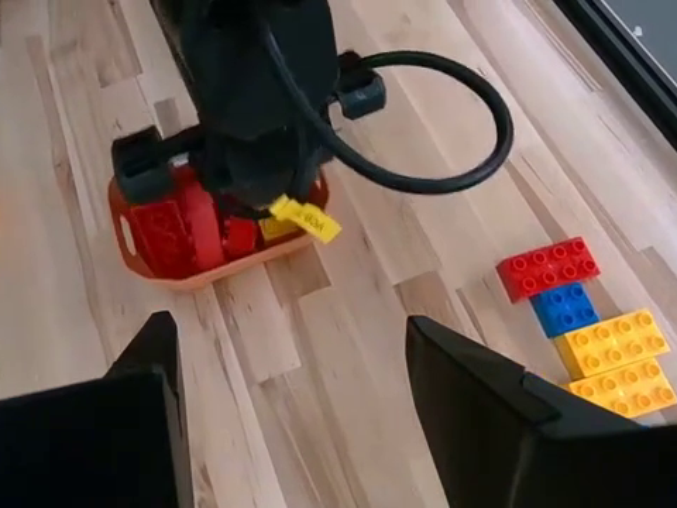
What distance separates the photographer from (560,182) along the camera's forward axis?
15.70 inches

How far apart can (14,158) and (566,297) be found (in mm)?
483

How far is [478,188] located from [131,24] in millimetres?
385

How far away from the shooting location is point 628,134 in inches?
16.40

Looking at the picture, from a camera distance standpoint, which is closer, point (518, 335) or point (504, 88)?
point (518, 335)

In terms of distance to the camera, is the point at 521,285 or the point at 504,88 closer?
the point at 521,285

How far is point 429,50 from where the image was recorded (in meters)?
0.45

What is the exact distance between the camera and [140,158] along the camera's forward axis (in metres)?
0.27

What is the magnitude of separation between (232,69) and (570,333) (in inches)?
11.42

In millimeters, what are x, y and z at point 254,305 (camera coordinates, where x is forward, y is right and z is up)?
(355, -66, -40)

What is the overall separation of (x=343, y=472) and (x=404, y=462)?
42 millimetres

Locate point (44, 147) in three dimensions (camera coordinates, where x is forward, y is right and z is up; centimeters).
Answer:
(40.5, -27.4, 9.9)

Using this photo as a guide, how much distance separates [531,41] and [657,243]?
8.69 inches

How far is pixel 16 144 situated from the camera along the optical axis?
40.5 cm

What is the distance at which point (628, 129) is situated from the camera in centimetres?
41.8

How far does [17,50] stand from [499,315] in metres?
0.53

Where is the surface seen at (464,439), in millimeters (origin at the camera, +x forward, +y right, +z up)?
(81, 22, -32)

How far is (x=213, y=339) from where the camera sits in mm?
345

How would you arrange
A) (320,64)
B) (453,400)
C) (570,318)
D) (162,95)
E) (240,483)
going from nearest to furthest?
(453,400)
(320,64)
(240,483)
(570,318)
(162,95)

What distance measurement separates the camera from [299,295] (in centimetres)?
35.9

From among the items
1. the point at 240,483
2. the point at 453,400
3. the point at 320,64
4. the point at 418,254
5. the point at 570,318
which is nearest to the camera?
the point at 453,400

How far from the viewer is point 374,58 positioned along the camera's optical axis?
293mm

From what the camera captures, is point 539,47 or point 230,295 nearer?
point 230,295
